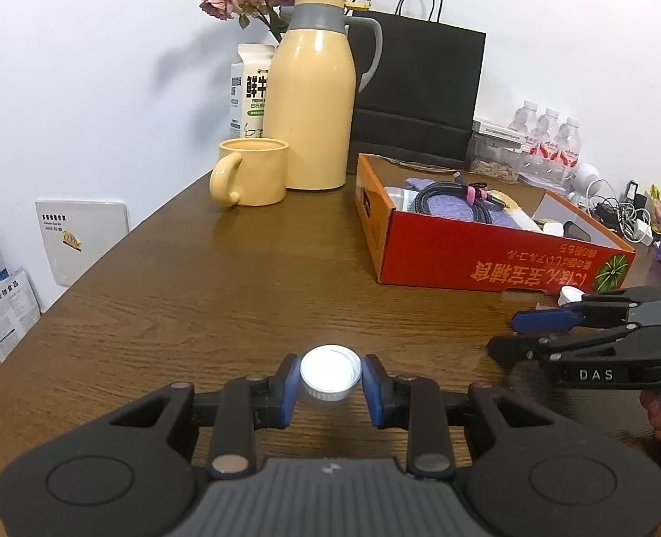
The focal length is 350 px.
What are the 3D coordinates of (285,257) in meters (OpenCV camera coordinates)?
(-0.043, -0.011, 0.332)

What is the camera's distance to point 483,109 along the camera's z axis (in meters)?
0.65

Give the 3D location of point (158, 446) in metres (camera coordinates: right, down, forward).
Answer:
(-0.036, 0.037, 0.059)

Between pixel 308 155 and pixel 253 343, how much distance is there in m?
0.33

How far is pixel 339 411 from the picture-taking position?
0.18 m

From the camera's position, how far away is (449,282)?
30.2 centimetres

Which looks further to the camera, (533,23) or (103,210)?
(103,210)

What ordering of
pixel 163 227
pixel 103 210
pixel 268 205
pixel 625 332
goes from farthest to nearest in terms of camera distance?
1. pixel 103 210
2. pixel 268 205
3. pixel 163 227
4. pixel 625 332

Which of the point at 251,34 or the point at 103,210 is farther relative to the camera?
the point at 103,210

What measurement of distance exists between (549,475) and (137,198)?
974 mm

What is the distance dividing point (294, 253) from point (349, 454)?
21.5cm

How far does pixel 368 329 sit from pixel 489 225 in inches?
5.35

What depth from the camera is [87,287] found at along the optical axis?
252mm

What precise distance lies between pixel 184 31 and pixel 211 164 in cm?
34.3

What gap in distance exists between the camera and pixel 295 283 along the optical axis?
294 mm

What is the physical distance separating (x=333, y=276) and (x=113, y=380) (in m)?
0.20

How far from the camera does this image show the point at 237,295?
0.883ft

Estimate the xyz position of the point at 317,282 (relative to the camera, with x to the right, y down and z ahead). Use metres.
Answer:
(-0.011, 0.012, 0.299)

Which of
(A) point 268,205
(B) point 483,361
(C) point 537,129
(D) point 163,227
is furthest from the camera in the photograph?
(C) point 537,129

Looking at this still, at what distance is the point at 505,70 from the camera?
1.964ft

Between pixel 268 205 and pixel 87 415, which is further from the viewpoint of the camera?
pixel 268 205

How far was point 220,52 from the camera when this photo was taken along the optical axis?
63.2 centimetres

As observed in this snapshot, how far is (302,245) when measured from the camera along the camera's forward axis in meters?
0.36
